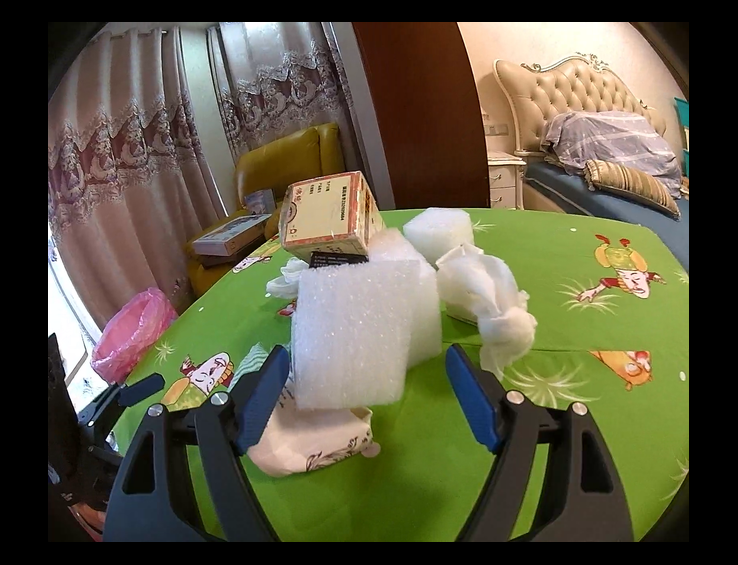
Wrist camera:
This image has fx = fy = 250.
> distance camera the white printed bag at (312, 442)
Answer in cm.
11.0 centimeters.
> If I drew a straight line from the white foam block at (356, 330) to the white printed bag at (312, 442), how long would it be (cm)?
Somewhere around 6.8 centimeters.
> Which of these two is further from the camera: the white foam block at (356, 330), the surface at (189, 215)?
The surface at (189, 215) sits farther back.
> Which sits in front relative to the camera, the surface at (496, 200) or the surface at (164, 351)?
The surface at (164, 351) is in front.
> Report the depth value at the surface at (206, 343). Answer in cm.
The camera is 26.4 centimeters from the surface at (206, 343).
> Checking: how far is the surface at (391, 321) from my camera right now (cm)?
10.9 centimeters from the camera.
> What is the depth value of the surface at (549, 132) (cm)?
The surface at (549, 132) sits about 95.7 centimeters away.
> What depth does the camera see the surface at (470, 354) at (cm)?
The camera is 17.0 centimeters from the surface at (470, 354).
